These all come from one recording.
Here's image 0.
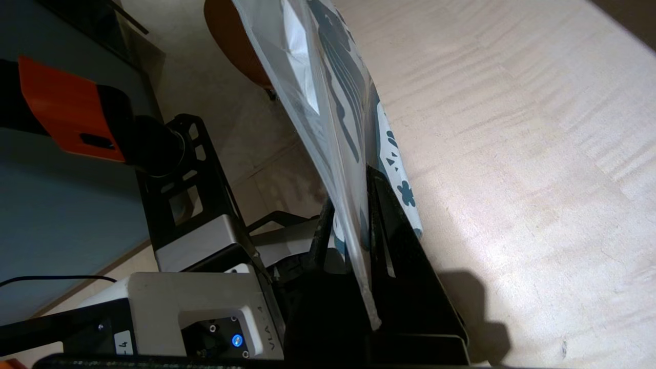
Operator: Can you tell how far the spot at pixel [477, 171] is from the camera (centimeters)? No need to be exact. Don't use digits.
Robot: twenty-five centimetres
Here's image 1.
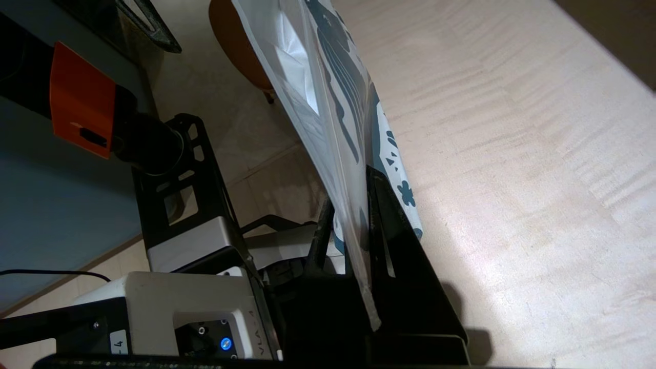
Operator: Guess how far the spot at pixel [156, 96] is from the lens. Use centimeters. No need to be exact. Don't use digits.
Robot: one hundred fifty-eight centimetres
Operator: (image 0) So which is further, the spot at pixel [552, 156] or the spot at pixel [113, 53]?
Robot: the spot at pixel [113, 53]
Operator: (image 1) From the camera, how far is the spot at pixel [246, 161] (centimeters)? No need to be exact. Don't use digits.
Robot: one hundred twenty-nine centimetres
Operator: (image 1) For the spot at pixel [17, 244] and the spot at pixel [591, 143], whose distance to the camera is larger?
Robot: the spot at pixel [17, 244]
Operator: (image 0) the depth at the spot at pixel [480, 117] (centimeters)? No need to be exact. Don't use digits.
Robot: twenty-six centimetres
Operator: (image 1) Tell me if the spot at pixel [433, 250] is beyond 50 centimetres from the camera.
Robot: no
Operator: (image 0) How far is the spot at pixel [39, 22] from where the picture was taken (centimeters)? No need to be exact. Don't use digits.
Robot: one hundred eighteen centimetres
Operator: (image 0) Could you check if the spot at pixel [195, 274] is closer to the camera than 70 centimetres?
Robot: yes
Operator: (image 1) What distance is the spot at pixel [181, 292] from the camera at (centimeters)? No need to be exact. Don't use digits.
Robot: thirty-three centimetres
